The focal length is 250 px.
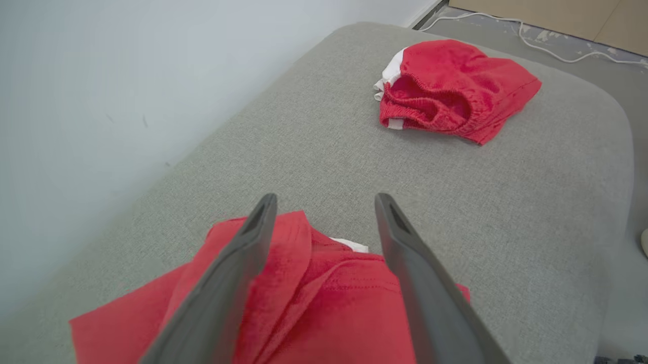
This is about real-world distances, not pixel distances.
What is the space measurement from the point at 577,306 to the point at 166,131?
0.57 metres

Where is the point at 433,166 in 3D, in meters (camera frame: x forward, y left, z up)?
(0.264, -0.116, 0.016)

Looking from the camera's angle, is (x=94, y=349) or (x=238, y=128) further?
(x=238, y=128)

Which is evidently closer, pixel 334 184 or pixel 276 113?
pixel 334 184

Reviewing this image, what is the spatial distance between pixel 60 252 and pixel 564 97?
2.532 feet

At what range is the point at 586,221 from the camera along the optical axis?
0.782ft

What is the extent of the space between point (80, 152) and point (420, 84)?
46.6 cm

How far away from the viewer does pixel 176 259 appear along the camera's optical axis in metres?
0.24

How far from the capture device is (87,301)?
0.23 metres

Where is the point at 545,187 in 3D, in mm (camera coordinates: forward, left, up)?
(251, -229, -6)

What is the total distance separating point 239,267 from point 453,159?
259 millimetres

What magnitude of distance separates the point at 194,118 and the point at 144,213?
0.745 ft

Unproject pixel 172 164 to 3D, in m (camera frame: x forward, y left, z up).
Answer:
(0.459, 0.285, 0.032)

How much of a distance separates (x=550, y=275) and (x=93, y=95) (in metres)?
0.56

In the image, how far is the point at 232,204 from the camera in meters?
0.27

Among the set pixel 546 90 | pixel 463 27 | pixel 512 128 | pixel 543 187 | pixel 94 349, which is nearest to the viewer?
pixel 94 349

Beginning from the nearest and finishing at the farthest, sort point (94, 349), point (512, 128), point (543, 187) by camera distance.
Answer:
point (94, 349) → point (543, 187) → point (512, 128)

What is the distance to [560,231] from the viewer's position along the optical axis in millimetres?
232

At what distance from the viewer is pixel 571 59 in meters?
0.85

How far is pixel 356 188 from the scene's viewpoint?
25.8cm

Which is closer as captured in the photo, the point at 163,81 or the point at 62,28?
the point at 62,28

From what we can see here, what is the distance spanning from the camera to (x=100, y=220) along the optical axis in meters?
0.40

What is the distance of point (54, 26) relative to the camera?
0.26 metres
